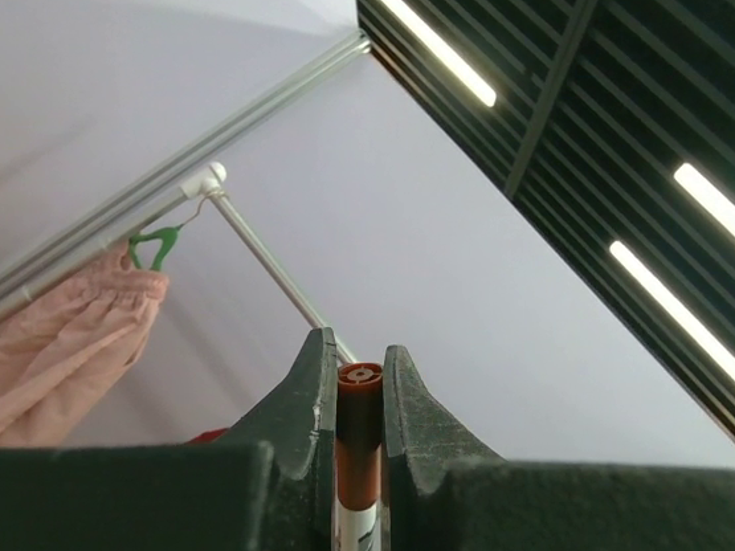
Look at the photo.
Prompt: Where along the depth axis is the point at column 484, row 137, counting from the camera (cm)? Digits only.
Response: 313.3

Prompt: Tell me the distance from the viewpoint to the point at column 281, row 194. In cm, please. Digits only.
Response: 99.1

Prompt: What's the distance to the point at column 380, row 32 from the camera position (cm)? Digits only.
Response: 329.7

